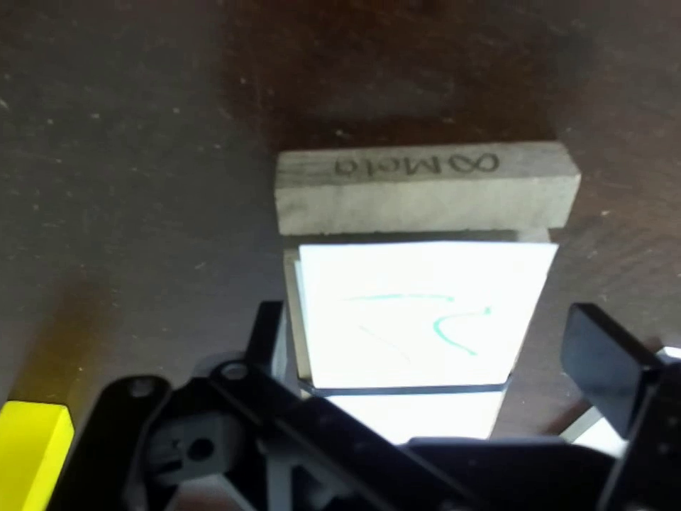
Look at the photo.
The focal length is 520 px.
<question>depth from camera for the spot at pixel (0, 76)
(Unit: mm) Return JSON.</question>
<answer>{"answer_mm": 131}</answer>
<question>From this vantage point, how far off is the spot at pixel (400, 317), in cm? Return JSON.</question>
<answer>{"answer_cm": 15.3}</answer>
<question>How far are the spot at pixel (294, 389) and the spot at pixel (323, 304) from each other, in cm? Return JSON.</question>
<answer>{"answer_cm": 9.0}</answer>
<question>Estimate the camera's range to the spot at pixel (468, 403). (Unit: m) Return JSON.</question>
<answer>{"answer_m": 0.182}</answer>
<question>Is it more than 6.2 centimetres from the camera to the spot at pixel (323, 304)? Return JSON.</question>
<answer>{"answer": true}</answer>
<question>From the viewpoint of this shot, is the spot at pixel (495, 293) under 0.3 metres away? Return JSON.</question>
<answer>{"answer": true}</answer>
